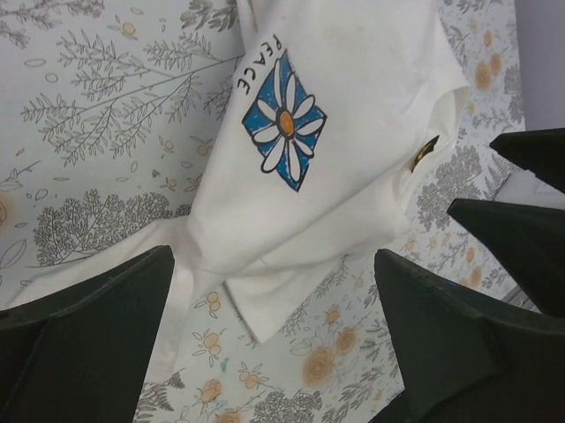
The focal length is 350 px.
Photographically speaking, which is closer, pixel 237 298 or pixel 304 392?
pixel 237 298

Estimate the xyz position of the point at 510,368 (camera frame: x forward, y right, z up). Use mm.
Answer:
(64, 44, -29)

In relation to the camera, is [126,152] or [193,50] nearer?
[126,152]

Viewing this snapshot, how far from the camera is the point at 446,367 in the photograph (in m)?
0.089

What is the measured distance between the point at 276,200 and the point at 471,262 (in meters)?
0.390

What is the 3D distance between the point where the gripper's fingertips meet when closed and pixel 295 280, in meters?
0.183

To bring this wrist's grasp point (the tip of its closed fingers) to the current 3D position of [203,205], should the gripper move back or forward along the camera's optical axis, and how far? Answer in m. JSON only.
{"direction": "forward", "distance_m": 0.054}

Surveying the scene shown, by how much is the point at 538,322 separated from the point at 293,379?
0.983 feet

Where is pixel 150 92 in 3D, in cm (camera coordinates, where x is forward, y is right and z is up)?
(24.8, -9.0, 8.8)

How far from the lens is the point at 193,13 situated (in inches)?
10.25

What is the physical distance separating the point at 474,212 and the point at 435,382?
4.53 inches

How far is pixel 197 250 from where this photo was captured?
20.3cm

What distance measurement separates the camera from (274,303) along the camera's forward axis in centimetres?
31.4

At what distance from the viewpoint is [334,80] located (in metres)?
0.282

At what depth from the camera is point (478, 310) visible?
3.21 inches

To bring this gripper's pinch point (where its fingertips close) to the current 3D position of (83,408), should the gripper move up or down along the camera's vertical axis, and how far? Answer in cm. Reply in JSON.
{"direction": "down", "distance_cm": 3.0}

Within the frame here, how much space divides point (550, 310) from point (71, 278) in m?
0.281

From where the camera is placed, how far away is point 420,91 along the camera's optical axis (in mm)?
334

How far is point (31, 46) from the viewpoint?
0.689 feet

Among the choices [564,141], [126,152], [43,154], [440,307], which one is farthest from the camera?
[126,152]

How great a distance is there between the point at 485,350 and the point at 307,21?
257 mm

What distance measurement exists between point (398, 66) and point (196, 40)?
0.600 feet

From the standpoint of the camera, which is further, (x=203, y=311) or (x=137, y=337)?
(x=203, y=311)

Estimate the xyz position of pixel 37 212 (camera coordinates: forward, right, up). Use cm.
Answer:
(21.7, -15.1, 0.1)

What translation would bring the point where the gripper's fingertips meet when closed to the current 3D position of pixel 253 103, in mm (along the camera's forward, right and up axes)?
(67, -12, 88)

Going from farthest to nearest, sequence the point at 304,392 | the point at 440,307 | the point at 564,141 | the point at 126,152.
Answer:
the point at 304,392
the point at 126,152
the point at 564,141
the point at 440,307

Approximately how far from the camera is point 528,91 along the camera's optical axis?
554 mm
